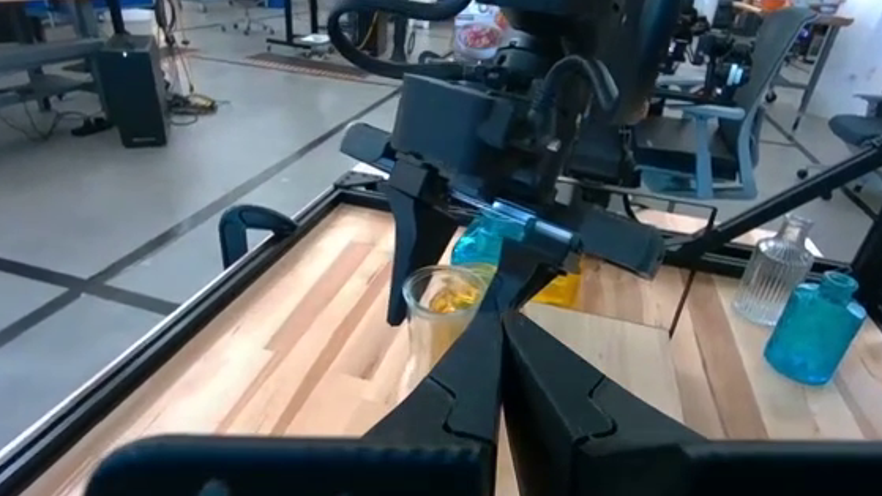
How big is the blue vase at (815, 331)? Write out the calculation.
Physical size: about 11.5 cm
Edge pixels: (792, 378), (844, 275)
Size in pixels = sqrt((844 - 792)^2 + (378 - 275)^2) = 115 px
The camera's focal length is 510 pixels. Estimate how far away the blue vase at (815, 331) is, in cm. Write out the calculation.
Depth = focal length * physical size / size in pixels = 510 * 11.5 / 115 = 51.0 cm
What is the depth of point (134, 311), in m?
1.85
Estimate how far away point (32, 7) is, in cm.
323.6
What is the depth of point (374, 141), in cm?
27.9
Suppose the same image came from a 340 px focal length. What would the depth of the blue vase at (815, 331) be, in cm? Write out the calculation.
Depth = focal length * physical size / size in pixels = 340 * 11.5 / 115 = 34.0 cm
